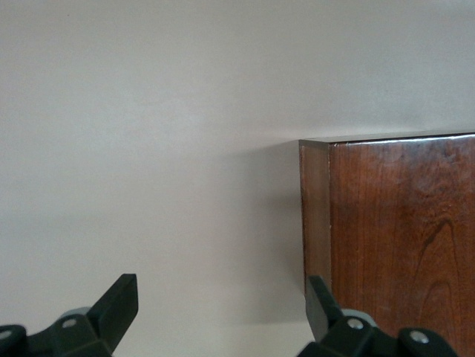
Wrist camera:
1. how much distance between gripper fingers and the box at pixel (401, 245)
328 mm
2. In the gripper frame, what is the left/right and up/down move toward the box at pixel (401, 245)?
232 mm to the right / 46 mm down
